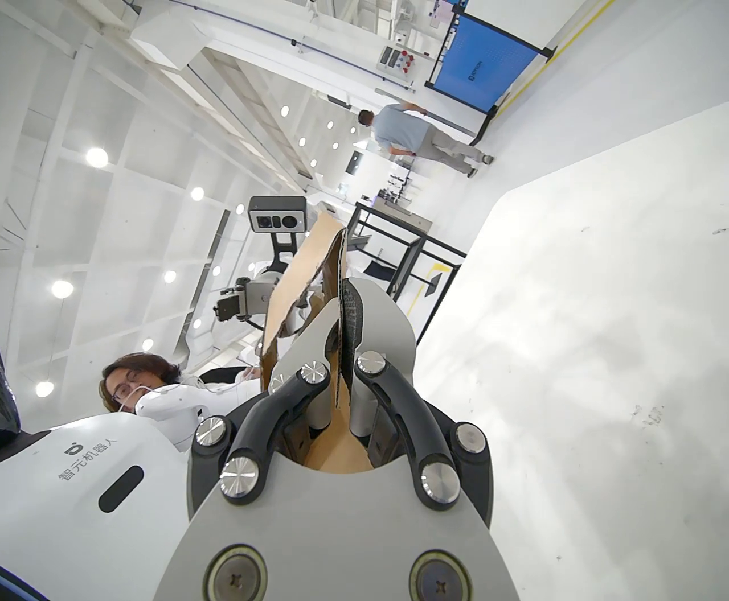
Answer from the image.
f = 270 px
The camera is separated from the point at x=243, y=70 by 336.1 centimetres.
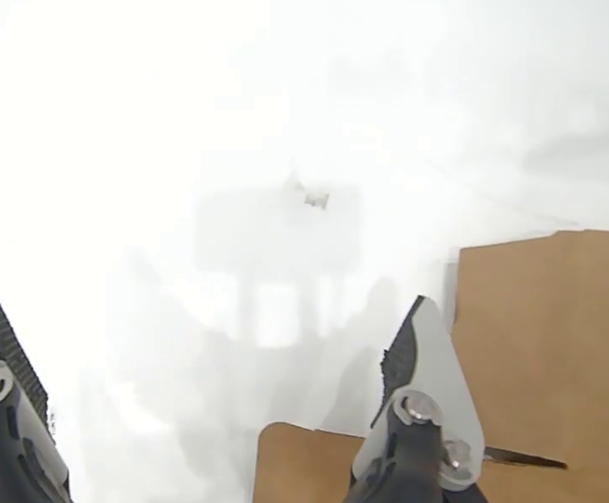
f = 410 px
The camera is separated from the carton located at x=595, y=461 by 14.6 centimetres.
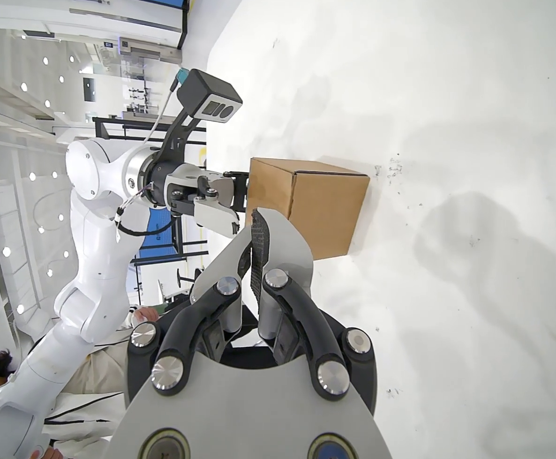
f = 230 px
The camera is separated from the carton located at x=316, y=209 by 19.0 centimetres.
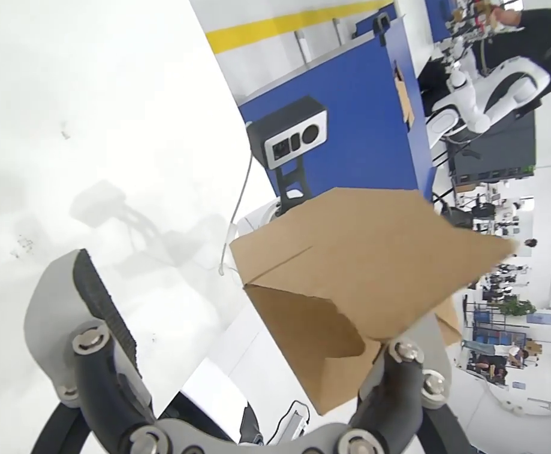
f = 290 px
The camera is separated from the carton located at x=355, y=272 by 9.2 centimetres.
